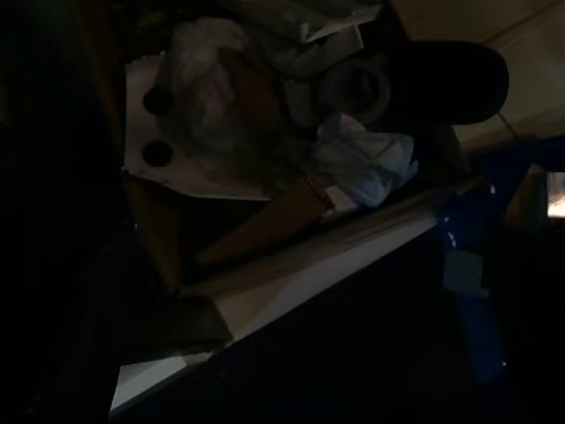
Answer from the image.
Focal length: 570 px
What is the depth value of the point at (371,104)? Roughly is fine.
Around 52 cm

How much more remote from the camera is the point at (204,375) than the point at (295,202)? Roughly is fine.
Around 16 cm

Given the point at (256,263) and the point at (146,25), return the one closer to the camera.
The point at (256,263)

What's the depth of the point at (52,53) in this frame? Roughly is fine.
Around 79 cm

